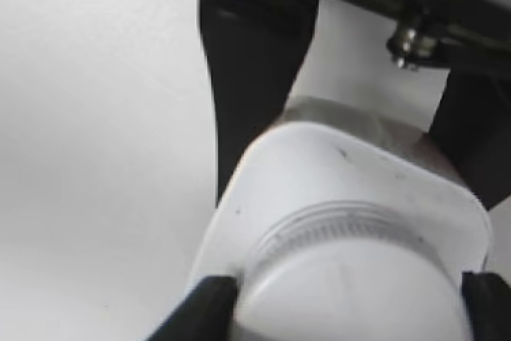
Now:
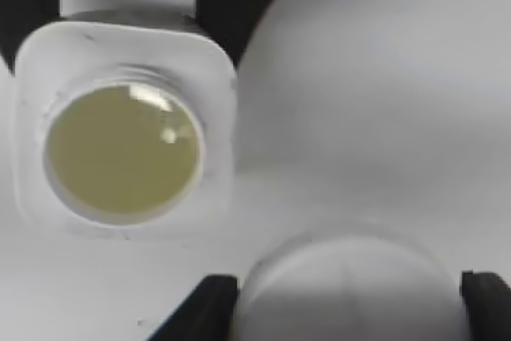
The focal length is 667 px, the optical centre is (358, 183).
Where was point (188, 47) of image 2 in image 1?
[452, 202]
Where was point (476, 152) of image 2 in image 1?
out of view
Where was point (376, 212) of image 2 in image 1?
out of view
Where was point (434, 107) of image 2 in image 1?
out of view
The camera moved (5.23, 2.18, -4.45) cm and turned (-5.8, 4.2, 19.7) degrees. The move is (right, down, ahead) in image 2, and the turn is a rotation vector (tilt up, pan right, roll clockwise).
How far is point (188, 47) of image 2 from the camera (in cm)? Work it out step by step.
Same point in image 1: (452, 202)
Lens distortion: small
Without the rotation = (452, 202) rotated by (5.8, -4.2, -19.7) degrees = (393, 111)
Disparity in x = 393 - 188 = 205 px
Pixels from centre = 393 - 358 = 35 px
Depth = (focal length · move right - pixels from centre · move ahead) / disparity = (667 · 5.23 - 35 · (-4.45)) / 205 = (3488.41 - (-155.75)) / 205 = 3644.16 / 205 = 17.8 cm
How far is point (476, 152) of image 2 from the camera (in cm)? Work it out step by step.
Same point in image 1: out of view, so can't triangulate
Estimated depth ≈ 30.6 cm
